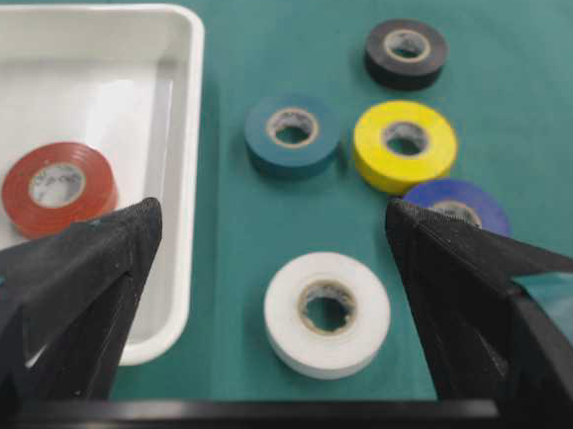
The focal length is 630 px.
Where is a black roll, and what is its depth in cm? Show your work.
Pixel: (407, 50)
Edges: (365, 54), (446, 54)
Size in pixels = 446 − 365 = 81 px
Physical size ≈ 6.6 cm
Depth = focal length × physical size ÷ size in pixels = 630 × 6.6 ÷ 81 = 51.3 cm
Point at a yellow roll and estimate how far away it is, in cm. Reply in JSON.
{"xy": [391, 171], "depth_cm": 44.6}
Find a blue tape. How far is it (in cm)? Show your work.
Pixel: (303, 159)
Edges: (245, 135), (338, 135)
Size in pixels = 338 − 245 = 93 px
Physical size ≈ 6.8 cm
Depth = focal length × physical size ÷ size in pixels = 630 × 6.8 ÷ 93 = 46.1 cm
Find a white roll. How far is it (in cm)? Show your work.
Pixel: (321, 354)
Edges: (327, 252), (327, 379)
Size in pixels = 379 − 252 = 127 px
Physical size ≈ 8.0 cm
Depth = focal length × physical size ÷ size in pixels = 630 × 8.0 ÷ 127 = 39.7 cm
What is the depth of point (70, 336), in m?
0.131
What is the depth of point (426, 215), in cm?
14.4
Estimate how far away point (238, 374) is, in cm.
38.2
